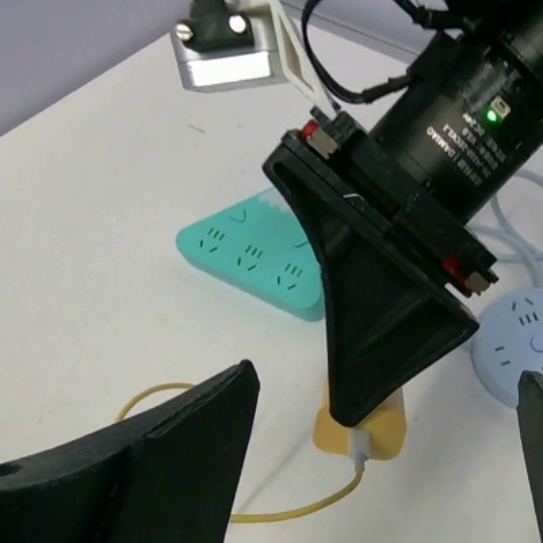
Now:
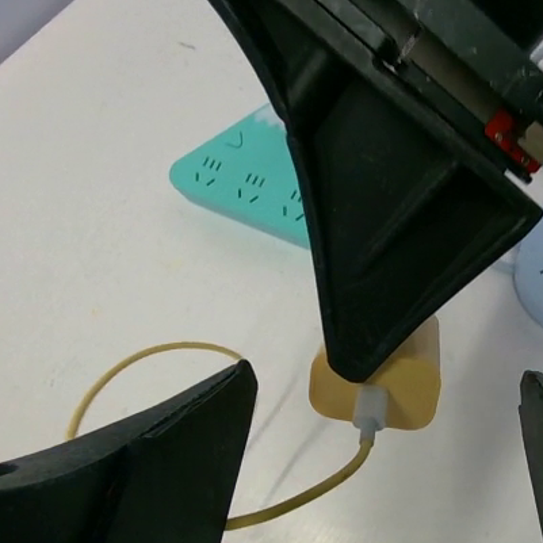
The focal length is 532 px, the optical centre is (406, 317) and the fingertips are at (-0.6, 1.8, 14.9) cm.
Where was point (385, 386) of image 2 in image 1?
[368, 430]
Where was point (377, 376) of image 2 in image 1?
[363, 423]
